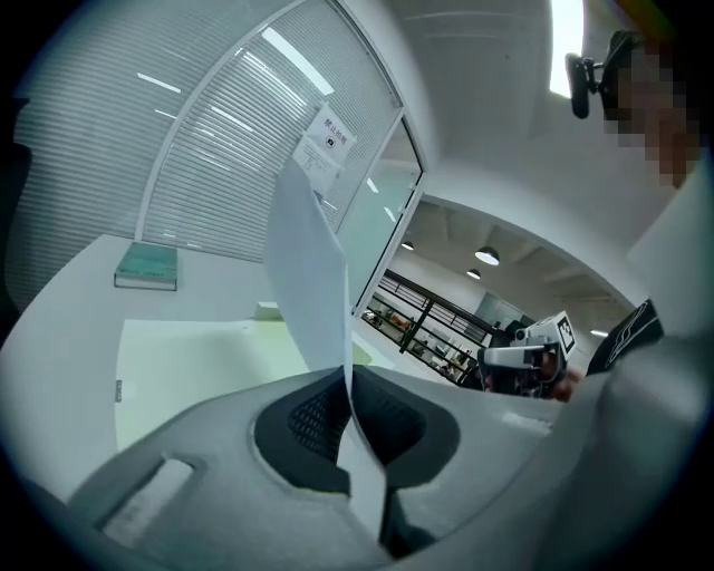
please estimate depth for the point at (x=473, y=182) 1707 millimetres.
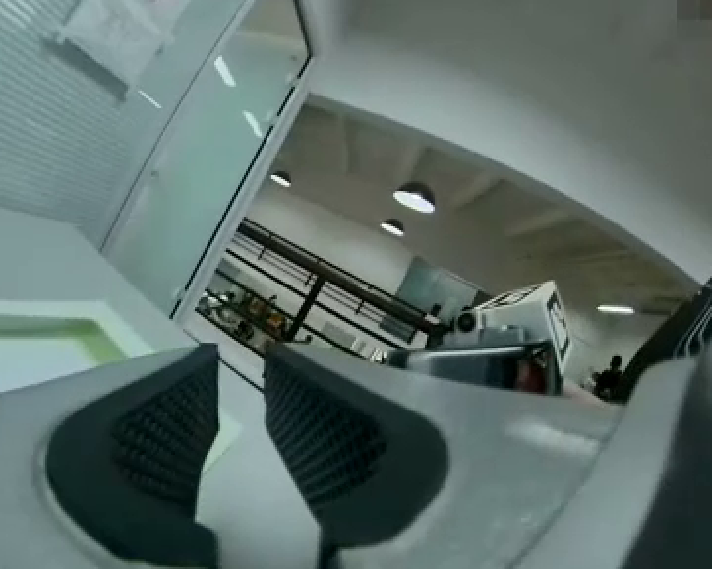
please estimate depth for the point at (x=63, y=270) 462 millimetres.
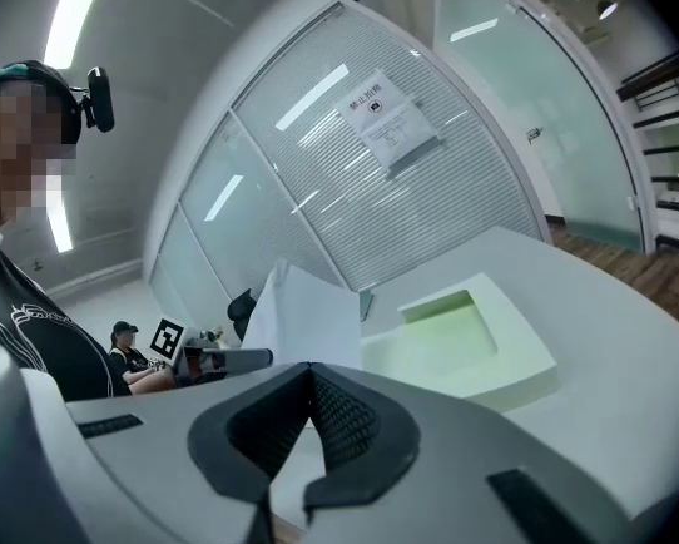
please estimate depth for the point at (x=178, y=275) 1948 millimetres.
